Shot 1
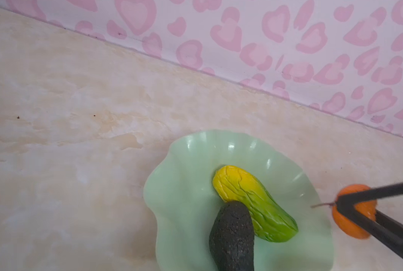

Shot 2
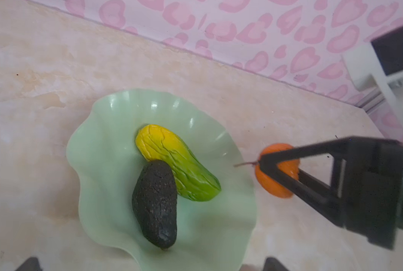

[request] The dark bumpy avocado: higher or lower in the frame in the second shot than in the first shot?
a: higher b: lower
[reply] a: higher
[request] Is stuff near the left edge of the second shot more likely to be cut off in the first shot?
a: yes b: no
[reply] b: no
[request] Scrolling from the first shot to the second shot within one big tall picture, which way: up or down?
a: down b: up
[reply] a: down
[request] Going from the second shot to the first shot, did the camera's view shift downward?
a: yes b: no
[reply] b: no
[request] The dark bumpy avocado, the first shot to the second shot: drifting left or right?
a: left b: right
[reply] a: left
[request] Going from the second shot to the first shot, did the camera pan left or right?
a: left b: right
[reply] a: left
